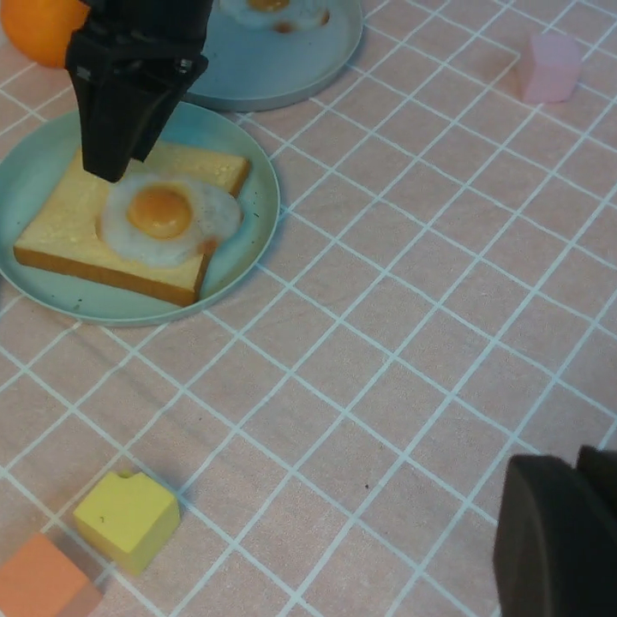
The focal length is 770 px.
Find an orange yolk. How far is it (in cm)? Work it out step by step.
Position in the image: (161, 215)
Edge pixels: (136, 195), (186, 229)
Size in pixels = √((186 - 136)² + (229 - 195)²) = 60 px
True size ≈ 3.9 cm
Depth = focal length · true size / size in pixels = 770 · 3.9 / 60 = 50.0 cm
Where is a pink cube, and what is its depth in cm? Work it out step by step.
Position in the image: (549, 65)
Edge pixels: (548, 33), (548, 102)
Size in pixels = 102 - 33 = 69 px
True size ≈ 4.8 cm
Depth = focal length · true size / size in pixels = 770 · 4.8 / 69 = 53.6 cm
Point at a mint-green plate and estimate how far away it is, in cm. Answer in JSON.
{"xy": [27, 174], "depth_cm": 52.5}
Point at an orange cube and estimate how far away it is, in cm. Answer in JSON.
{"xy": [39, 588], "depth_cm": 34.8}
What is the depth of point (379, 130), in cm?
56.1
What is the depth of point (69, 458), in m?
0.421
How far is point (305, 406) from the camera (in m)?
0.439
